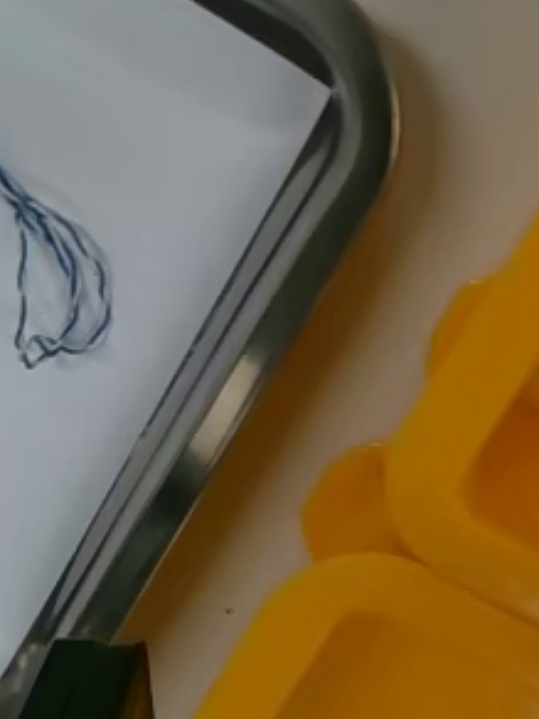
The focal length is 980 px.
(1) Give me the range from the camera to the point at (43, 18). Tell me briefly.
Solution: About 25.0 centimetres from the camera.
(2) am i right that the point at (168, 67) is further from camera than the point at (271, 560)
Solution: no
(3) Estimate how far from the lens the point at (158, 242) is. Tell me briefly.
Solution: The point at (158, 242) sits about 26.7 centimetres away.
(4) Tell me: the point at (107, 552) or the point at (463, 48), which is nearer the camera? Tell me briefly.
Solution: Closer: the point at (463, 48)
